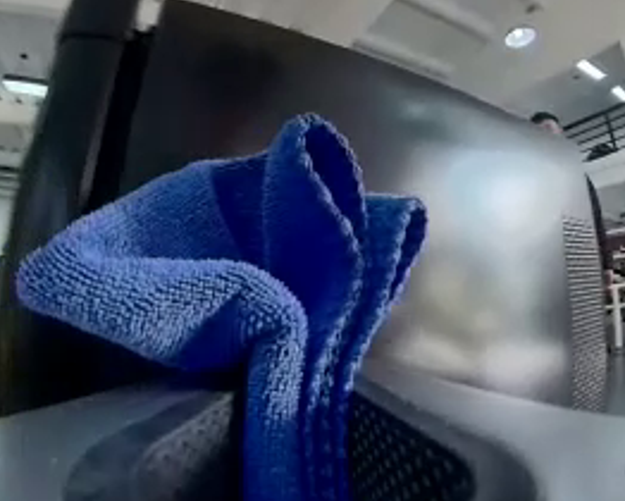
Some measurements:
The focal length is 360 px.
I need to know: is pixel (x=494, y=344) nearer the camera than pixel (x=251, y=354) is? (yes/no)
Answer: no
Find the distance between pixel (x=251, y=354) and pixel (x=192, y=211). [centimetres] Roughly is fine. Answer in a sentence.
Answer: I get 4 centimeters.
closer to camera: pixel (x=549, y=268) or pixel (x=91, y=108)? Tell me briefly.
Answer: Pixel (x=91, y=108), it seems.
Give me the range from the camera to pixel (x=192, y=211). [centimetres] Roughly is fine. Tell me briefly.
Answer: About 10 centimeters.
